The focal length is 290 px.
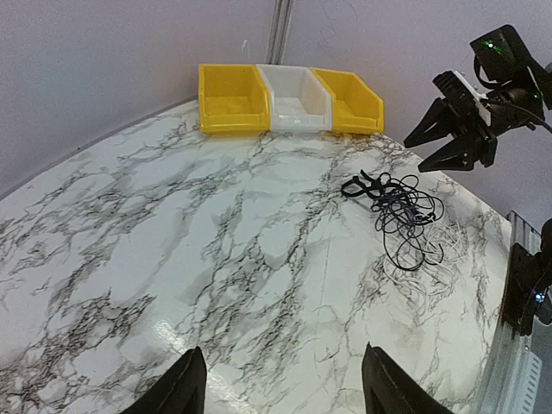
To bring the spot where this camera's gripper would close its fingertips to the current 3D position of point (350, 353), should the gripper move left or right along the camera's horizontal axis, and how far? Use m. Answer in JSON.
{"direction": "right", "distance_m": 0.075}

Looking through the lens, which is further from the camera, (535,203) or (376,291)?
(535,203)

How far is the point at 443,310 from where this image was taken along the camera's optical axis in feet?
1.114

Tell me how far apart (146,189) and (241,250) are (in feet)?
0.572

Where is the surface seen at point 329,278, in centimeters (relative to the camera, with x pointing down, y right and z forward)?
(8.1, 5.9, 35.1)

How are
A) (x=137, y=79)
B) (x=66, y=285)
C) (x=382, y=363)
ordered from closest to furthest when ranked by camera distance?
(x=382, y=363) → (x=66, y=285) → (x=137, y=79)

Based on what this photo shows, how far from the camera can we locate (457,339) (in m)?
0.313

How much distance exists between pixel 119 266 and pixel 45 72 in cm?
33.1

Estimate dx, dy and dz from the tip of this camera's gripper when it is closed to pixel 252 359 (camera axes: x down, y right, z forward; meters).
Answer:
(0.097, -0.031, 0.179)

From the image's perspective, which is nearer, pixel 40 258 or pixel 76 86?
pixel 40 258

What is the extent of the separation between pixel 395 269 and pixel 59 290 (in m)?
0.435

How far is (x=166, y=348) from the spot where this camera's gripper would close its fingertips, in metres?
0.225

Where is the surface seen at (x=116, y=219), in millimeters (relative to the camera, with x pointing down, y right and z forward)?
(9, -225, 353)

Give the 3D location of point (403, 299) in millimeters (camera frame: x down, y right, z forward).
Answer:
(113, 158, 345)

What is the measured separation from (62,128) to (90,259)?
0.266 m

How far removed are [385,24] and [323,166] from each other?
1.183 feet

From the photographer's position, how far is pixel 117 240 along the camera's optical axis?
333 millimetres

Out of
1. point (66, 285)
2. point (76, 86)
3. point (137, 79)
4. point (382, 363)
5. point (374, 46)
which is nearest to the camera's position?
point (382, 363)

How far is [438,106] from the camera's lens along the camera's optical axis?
1.030 ft

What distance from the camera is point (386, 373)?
0.232ft

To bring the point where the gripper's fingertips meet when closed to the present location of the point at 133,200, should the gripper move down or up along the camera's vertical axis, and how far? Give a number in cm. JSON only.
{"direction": "up", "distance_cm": 7.1}

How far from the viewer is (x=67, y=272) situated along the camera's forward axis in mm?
288

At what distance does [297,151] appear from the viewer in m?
0.508

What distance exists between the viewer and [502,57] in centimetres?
24.9

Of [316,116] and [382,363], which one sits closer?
[382,363]

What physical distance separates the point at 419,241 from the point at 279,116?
0.317 m

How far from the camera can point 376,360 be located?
0.080 metres
